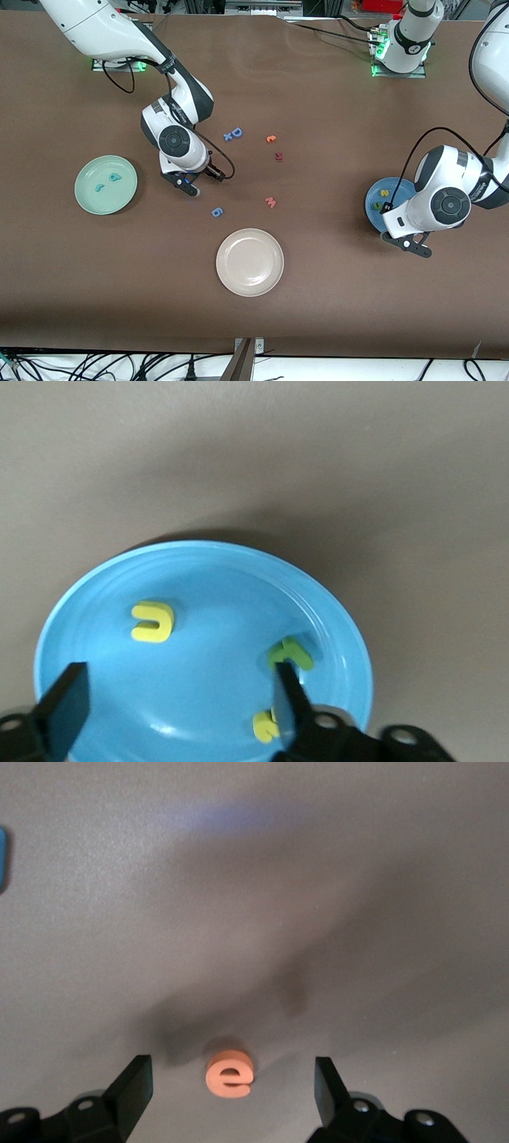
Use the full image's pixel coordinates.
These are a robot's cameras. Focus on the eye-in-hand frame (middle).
(1) Please check if the fingers are aligned to the blue plate @ (104, 627) within 3 centimeters. True or false?
Solution: false
(2) Along the approach vector, what's the offset from the TCP to the blue plate @ (104, 627)?
Solution: Roughly 7.3 centimeters ahead of the tips.
